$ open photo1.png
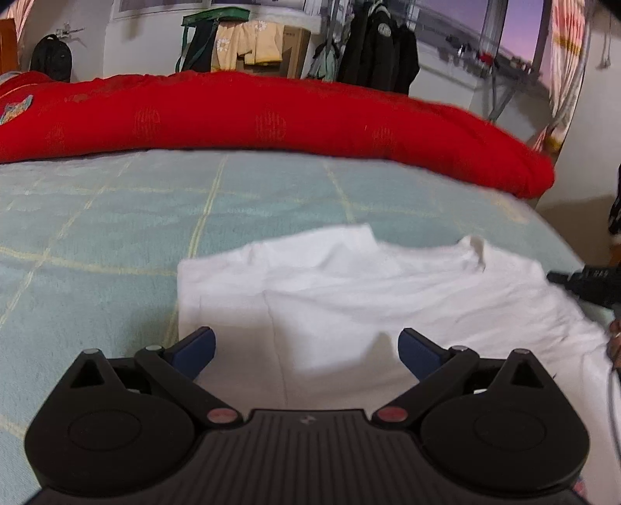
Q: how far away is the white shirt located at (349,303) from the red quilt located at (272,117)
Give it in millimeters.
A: 332
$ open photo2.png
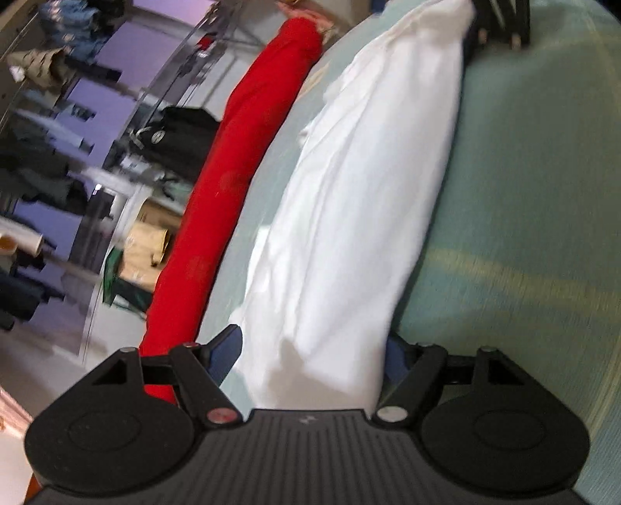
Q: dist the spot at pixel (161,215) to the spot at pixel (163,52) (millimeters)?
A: 1643
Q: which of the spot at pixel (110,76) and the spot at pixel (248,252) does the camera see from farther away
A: spot at pixel (110,76)
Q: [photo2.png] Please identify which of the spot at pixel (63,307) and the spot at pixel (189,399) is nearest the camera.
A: spot at pixel (189,399)
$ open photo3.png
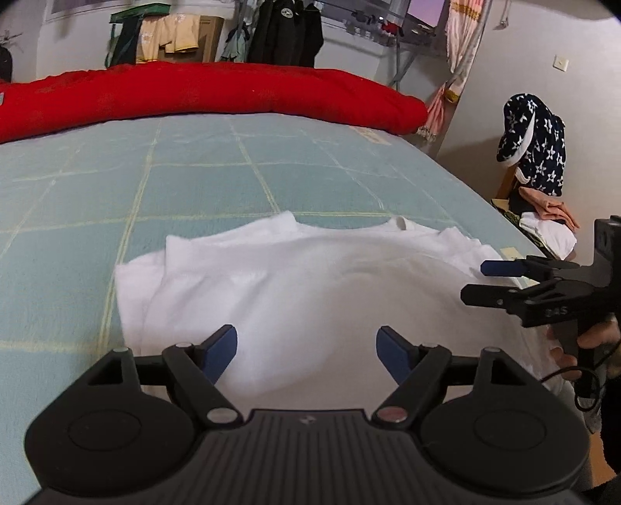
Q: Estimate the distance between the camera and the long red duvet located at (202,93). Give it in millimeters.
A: 529
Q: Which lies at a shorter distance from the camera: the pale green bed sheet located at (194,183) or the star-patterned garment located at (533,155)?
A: pale green bed sheet
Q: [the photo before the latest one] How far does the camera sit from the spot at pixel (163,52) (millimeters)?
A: 1818
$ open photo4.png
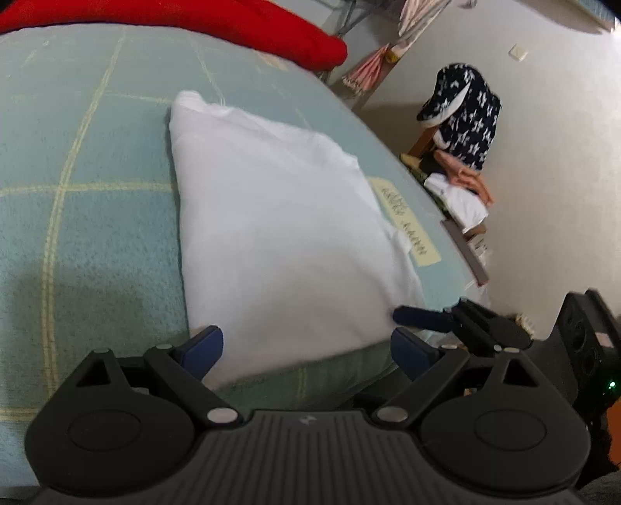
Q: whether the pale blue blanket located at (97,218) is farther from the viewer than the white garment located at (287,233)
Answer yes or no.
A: no
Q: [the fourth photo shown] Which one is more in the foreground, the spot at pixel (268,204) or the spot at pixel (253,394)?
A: spot at pixel (253,394)
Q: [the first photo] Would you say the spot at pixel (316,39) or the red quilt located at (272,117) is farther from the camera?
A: spot at pixel (316,39)
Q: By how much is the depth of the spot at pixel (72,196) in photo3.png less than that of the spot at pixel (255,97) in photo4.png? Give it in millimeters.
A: 110
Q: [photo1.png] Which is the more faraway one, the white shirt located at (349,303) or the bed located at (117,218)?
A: bed
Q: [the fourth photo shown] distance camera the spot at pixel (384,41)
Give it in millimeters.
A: 1520
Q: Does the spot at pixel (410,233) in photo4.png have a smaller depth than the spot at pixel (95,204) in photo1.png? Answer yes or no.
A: no
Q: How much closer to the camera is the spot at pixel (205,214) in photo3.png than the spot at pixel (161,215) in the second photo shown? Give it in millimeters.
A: 1309
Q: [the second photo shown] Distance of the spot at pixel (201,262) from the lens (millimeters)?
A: 593
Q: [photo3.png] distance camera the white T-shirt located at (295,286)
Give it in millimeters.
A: 211
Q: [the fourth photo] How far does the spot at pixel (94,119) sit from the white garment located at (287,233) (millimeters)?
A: 195
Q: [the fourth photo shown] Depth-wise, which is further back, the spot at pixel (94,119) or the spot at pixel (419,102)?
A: spot at pixel (419,102)
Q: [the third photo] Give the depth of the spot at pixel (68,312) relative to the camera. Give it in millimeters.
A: 152
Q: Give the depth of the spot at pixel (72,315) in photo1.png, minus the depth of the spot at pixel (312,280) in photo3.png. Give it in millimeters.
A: -76
